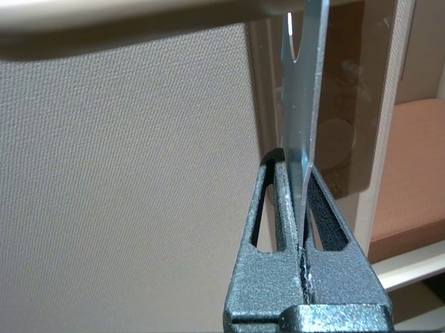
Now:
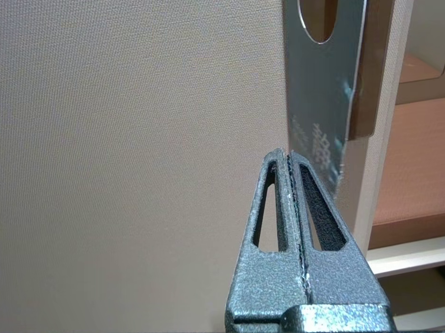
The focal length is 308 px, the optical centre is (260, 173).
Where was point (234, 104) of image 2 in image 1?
[192, 164]
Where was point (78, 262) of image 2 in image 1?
out of view
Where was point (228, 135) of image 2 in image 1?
[187, 199]
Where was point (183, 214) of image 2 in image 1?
[141, 294]
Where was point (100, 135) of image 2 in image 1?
[12, 223]
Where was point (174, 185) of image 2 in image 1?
[125, 265]
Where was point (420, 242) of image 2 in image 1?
[401, 257]
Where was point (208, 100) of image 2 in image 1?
[157, 163]
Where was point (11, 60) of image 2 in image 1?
out of view
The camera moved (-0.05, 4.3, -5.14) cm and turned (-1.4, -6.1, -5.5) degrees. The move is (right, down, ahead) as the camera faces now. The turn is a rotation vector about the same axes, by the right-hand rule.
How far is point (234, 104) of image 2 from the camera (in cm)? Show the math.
Same point in image 1: (192, 164)
Lens distortion: small
Without the rotation = (192, 164) rotated by (1.4, 6.1, 5.5) degrees = (227, 152)
Parallax in y = 152 − 104 = 48 px
Pixels from centre = 152 − 173 = -21 px
Depth = (focal length × move down − pixels from centre × move ahead) / parallax = (308 × 4.3 − (-21) × (-5.14)) / 48 = (1324.4 − 107.94) / 48 = 1216.46 / 48 = 25.3 cm
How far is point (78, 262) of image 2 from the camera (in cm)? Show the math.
Same point in image 1: out of view, so can't triangulate
Depth by eye ≈ 32.9 cm
